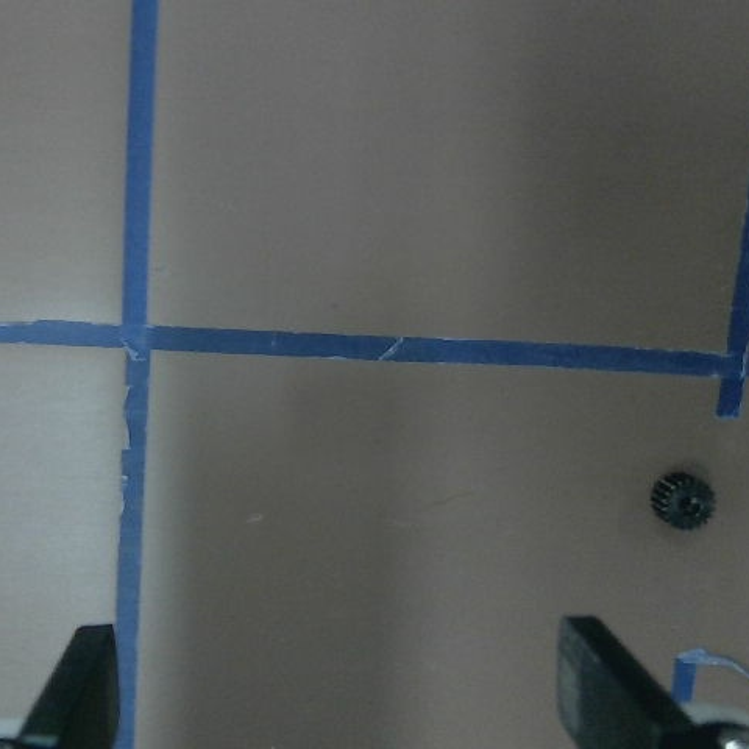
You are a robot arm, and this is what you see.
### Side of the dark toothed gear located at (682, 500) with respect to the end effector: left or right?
right

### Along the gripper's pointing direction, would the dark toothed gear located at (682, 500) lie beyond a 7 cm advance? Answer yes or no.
Yes.

